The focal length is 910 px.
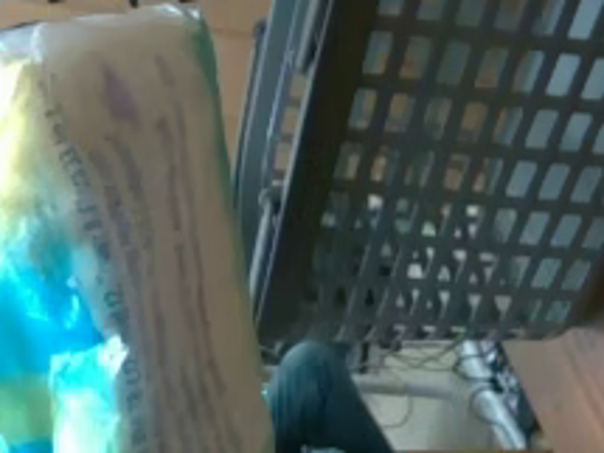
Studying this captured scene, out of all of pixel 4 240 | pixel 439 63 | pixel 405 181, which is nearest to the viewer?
pixel 4 240

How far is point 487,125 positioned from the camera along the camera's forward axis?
0.580 metres

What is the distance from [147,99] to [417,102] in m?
0.490

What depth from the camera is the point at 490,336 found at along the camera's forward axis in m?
0.682

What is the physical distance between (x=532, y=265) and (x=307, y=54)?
0.754 feet

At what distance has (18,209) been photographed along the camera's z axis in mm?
70

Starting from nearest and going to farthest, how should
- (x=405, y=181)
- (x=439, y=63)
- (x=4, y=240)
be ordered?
(x=4, y=240) → (x=439, y=63) → (x=405, y=181)

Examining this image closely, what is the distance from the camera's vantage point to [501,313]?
67.1 centimetres

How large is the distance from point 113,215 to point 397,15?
470mm

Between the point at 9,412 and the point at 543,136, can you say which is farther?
the point at 543,136

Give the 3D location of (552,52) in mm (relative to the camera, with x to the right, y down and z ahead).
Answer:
(142, -100, 561)

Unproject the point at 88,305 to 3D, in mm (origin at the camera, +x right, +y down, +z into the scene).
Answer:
(-18, 6, 73)

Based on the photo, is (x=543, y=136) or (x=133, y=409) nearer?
(x=133, y=409)

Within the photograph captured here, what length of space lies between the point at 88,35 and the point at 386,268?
552mm

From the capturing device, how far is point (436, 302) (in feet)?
2.128

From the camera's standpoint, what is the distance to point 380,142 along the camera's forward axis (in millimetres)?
569

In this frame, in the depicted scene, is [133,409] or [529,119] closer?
[133,409]

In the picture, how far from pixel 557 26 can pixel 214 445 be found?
508mm

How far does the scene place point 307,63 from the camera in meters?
0.537

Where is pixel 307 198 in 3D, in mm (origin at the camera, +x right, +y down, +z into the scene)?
(1, -17, 572)

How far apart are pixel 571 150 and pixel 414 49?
133 millimetres

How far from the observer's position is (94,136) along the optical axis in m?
0.073

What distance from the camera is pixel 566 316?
0.684m
